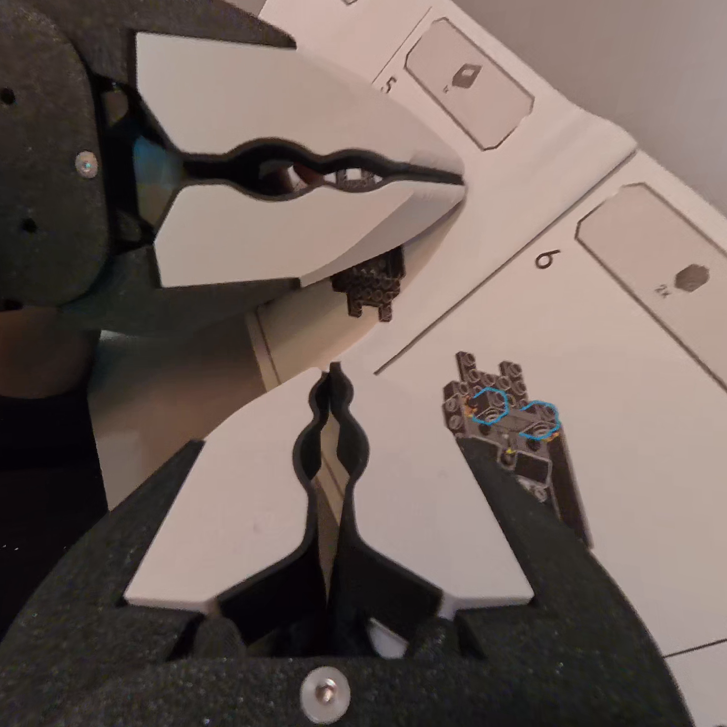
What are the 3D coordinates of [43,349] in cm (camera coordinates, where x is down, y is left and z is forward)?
(-0.7, 18.0, 22.6)

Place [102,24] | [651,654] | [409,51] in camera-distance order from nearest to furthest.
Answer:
[651,654] → [102,24] → [409,51]

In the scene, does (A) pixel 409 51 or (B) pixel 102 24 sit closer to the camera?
(B) pixel 102 24

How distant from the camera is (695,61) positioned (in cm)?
11.0

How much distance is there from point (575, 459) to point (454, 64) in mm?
128

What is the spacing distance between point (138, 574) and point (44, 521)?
0.241 m

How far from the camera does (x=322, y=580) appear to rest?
0.139 metres

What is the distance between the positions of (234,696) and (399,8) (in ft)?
0.674

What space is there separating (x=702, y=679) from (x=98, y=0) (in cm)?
20.6

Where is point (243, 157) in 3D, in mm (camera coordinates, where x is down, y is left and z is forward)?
(-57, 35, 124)

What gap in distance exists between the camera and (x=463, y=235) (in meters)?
0.136

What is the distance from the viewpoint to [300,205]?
0.122 meters

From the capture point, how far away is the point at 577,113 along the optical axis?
0.124m

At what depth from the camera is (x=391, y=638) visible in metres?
0.123

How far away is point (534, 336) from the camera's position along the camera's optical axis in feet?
0.390

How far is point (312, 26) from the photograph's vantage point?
192mm

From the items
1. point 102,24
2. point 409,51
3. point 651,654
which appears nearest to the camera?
point 651,654

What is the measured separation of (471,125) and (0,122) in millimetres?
130

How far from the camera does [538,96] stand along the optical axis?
5.14 inches

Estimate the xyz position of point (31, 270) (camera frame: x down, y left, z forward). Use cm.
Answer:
(-2.5, 9.3, 11.5)

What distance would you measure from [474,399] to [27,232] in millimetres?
133
